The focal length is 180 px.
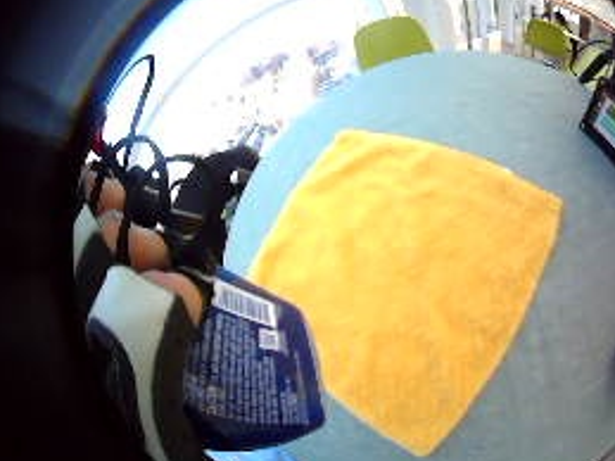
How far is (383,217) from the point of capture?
0.592 feet

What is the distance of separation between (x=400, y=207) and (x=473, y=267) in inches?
3.75

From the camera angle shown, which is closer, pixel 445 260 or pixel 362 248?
pixel 445 260

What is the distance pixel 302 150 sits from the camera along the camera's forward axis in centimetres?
35.5

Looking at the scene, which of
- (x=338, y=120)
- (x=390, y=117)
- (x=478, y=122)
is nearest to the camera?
(x=478, y=122)

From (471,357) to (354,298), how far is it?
0.121 meters

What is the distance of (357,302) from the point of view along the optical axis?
0.539 feet

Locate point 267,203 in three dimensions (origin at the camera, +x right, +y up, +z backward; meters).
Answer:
(-0.081, 0.053, -0.362)

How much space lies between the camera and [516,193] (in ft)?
0.287

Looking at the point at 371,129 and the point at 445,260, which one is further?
the point at 371,129

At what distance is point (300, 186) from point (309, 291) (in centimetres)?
17.2

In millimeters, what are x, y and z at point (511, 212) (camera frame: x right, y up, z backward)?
(174, 18, -89)

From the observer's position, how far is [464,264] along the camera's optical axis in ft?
0.363

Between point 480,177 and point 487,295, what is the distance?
4.65 inches

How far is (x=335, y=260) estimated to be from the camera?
0.199 meters

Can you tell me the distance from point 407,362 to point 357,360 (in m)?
0.047

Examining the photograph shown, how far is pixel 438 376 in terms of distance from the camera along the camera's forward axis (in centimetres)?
9.2

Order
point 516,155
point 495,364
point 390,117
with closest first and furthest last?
point 495,364 < point 516,155 < point 390,117

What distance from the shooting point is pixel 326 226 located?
0.227 m

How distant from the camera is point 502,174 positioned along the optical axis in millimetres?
101

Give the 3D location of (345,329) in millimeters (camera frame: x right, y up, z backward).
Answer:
(33, -98, -161)

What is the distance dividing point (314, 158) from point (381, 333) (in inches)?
11.40

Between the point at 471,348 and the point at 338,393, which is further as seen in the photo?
the point at 338,393
